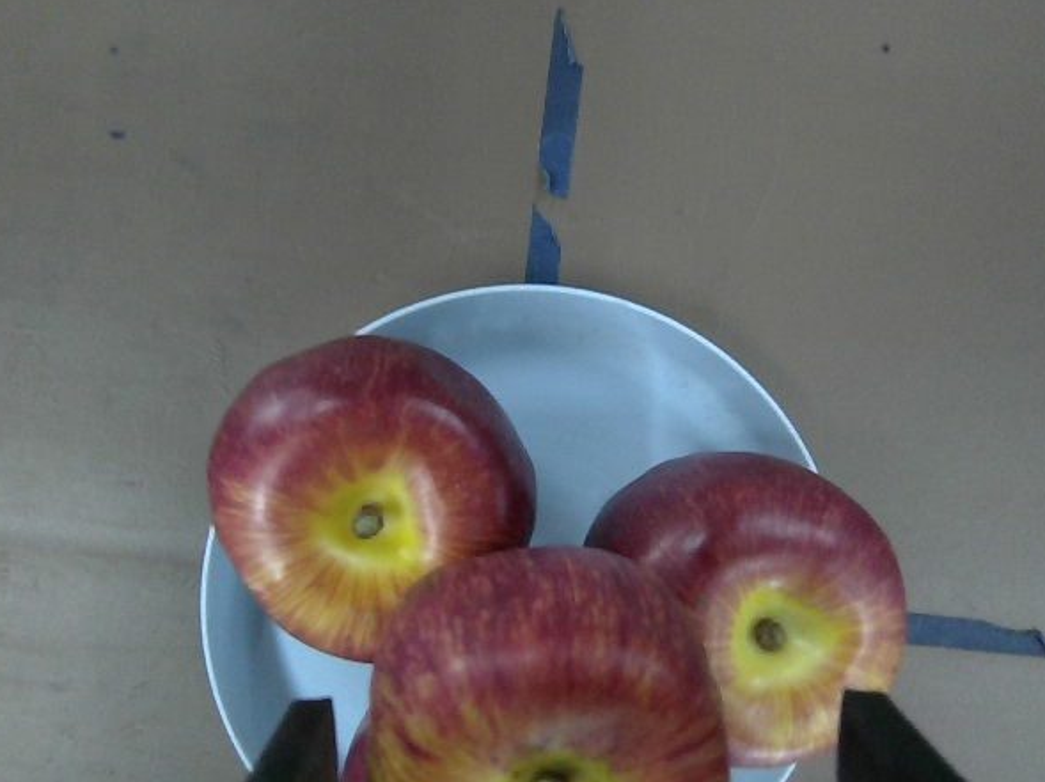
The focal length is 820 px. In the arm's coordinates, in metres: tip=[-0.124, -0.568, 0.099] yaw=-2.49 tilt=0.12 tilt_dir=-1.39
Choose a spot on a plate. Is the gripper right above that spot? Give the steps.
Plate: at (611, 389)
Where the gripper would land: (582, 715)
Gap right in the picture ≈ 0.018 m
Gap up in the picture ≈ 0.067 m
Picture right, in the arm's axes = (cos(yaw), sin(yaw)) = (cos(-2.49), sin(-2.49)) = (-0.795, -0.606)
Picture up, in the arm's axes = (-sin(yaw), cos(yaw)) = (0.606, -0.795)
Move = gap right * picture right + gap up * picture up = 0.018 * (-0.795, -0.606) + 0.067 * (0.606, -0.795) = (0.026, -0.064) m
Target = tip + move = (-0.124, -0.568) + (0.026, -0.064) = (-0.098, -0.632) m
Length of the move = sqrt(0.026^2 + (-0.064)^2) = 0.069 m
Lined up (within 0.02 m)? 0.069 >= 0.02, so no
